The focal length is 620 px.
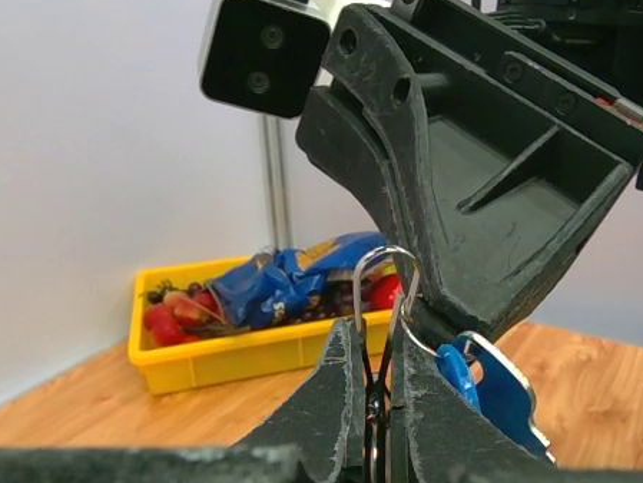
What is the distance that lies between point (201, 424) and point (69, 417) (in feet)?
0.49

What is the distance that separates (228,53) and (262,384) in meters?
0.54

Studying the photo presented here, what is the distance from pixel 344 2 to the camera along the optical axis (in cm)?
23.2

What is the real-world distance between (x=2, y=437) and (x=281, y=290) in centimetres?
32.7

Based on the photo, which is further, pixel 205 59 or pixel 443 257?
pixel 205 59

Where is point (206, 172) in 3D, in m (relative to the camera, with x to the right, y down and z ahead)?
(-0.171, -0.104, 0.968)

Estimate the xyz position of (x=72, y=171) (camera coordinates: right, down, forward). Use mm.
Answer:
(-302, -85, 791)

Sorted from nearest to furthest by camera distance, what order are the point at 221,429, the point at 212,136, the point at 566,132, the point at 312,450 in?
the point at 312,450 < the point at 566,132 < the point at 221,429 < the point at 212,136

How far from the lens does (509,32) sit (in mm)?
189

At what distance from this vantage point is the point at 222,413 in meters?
0.68

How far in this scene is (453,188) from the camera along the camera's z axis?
0.503 ft

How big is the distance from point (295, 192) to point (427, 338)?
96.1 centimetres

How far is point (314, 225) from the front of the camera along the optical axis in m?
1.08

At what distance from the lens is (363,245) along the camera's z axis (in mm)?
754

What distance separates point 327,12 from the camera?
0.763 ft

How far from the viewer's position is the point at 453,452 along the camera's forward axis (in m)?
0.07

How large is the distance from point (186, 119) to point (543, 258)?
33.08 inches

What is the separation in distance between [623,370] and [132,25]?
74.4 cm

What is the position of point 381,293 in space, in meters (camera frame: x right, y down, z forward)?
(0.077, 0.065, 0.774)

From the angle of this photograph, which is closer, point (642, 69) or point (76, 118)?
point (642, 69)

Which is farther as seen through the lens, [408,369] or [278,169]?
[278,169]

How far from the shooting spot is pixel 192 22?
90.3 centimetres

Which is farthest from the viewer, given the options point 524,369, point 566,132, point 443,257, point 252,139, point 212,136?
point 252,139
